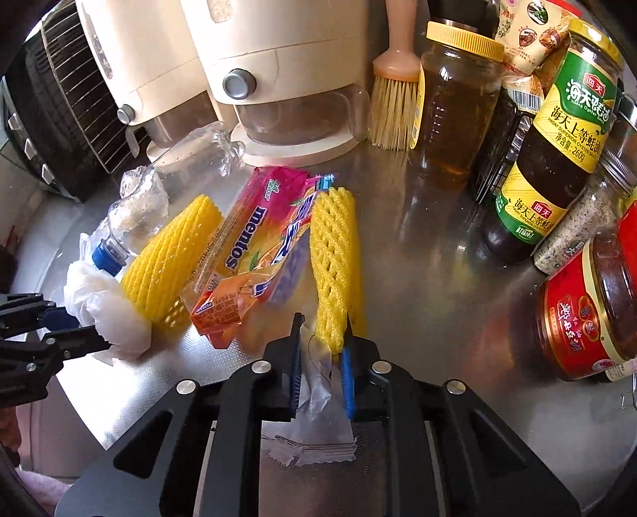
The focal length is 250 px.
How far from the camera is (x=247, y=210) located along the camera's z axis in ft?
0.563

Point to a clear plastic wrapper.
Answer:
[319, 381]

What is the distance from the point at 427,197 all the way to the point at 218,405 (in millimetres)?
201

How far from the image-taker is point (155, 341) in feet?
0.463

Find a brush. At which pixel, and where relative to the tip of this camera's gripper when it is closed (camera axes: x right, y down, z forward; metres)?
(393, 95), offset (0.066, -0.183, 0.044)

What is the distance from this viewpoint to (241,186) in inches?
8.35

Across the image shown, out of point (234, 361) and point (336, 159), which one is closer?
point (234, 361)

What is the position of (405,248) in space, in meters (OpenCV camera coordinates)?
(0.062, -0.009, 0.163)

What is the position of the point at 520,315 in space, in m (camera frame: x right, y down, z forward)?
(0.144, 0.039, 0.127)

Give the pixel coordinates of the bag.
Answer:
(108, 306)

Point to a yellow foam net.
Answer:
[333,263]

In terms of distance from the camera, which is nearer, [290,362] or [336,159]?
[290,362]

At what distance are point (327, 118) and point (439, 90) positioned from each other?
0.107 metres

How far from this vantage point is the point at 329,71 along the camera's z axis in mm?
143

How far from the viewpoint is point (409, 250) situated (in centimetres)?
16.2

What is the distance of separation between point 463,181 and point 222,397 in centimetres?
22.6

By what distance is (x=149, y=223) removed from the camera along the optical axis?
159 mm

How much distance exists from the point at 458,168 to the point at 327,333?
0.172 meters

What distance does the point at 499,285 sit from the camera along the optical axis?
0.461 ft

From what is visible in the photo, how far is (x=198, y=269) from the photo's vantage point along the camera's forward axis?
0.147 m

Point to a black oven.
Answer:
(43,98)
